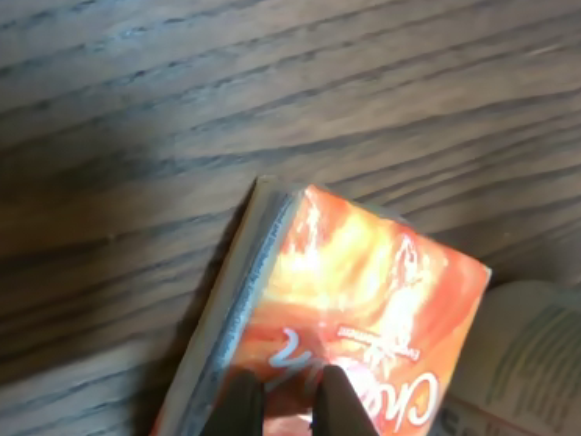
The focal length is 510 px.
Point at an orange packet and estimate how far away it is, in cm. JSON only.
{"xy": [344, 293], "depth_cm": 9.6}
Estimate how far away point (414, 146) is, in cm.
12.9
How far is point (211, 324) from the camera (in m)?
0.10
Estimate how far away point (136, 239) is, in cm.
10.6
